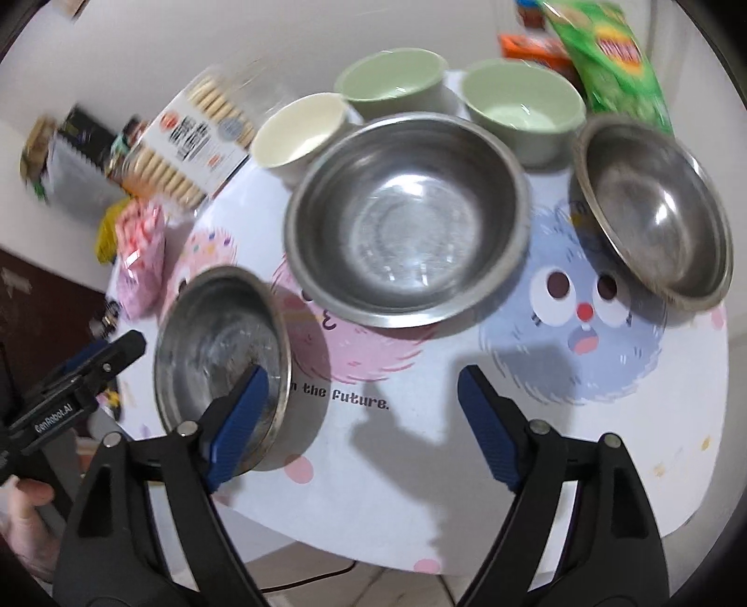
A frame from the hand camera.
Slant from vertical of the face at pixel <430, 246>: 89 degrees
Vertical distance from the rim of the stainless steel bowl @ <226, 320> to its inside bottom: 5.0 centimeters
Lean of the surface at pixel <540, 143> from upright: 12 degrees
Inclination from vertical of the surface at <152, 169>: 11 degrees
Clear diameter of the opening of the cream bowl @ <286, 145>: 10.5 centimeters
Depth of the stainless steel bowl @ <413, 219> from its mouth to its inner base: 5.1 centimeters
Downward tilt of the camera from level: 66 degrees
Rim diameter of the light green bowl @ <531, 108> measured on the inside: 10.7 centimeters
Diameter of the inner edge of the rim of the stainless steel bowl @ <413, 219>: 16.7 centimeters
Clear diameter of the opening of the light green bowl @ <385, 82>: 10.9 centimeters
